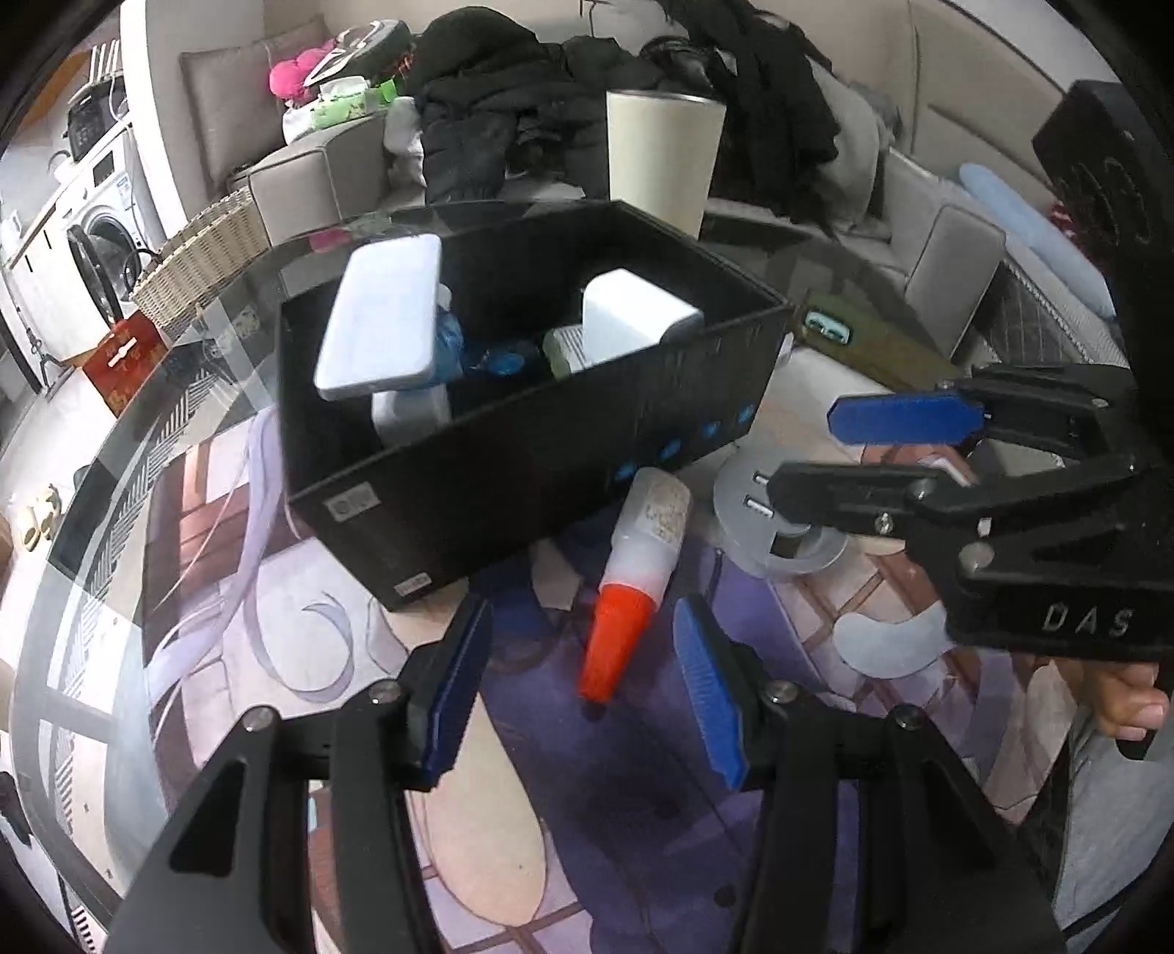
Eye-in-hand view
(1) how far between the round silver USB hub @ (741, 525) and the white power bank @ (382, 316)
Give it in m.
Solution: 0.146 m.
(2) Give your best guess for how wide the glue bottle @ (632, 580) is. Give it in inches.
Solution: 0.8 in.
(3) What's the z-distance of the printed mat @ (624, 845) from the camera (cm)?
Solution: 10.8 cm.
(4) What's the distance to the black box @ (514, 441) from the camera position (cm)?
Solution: 12.2 cm.
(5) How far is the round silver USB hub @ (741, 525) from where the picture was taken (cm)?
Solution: 15.5 cm.
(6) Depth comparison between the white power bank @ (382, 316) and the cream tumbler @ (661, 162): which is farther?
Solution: The cream tumbler.
